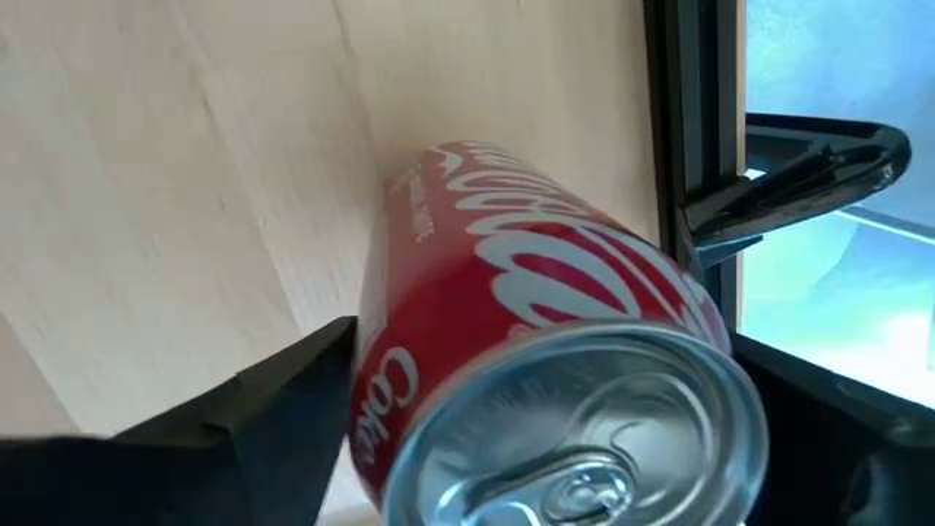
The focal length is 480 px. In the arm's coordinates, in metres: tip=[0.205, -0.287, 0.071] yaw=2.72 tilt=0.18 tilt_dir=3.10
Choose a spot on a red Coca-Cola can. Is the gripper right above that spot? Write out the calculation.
Red Coca-Cola can: pixel (557, 401)
Where the gripper would land: (510, 343)
Gap right in the picture ~ -0.006 m, ignoring height (the point only appears right of the landing spot because of the viewpoint)
Gap up in the picture ~ 0.013 m, ignoring height (the point only appears below the landing spot because of the viewpoint)
Picture right, in the arm's axes = (cos(yaw), sin(yaw)) = (cos(2.72), sin(2.72)) = (-0.912, 0.409)
Picture up, in the arm's axes = (-sin(yaw), cos(yaw)) = (-0.409, -0.912)
Move = gap right * picture right + gap up * picture up = -0.006 * (-0.912, 0.409) + 0.013 * (-0.409, -0.912) = (0.000, -0.014) m
Target = tip + move = (0.205, -0.287) + (0.000, -0.014) = (0.205, -0.301) m
Distance to move = sqrt(0.000**2 + (-0.014)**2) = 0.014 m
Lined up (within 0.02 m)? 0.014 < 0.02, so yes
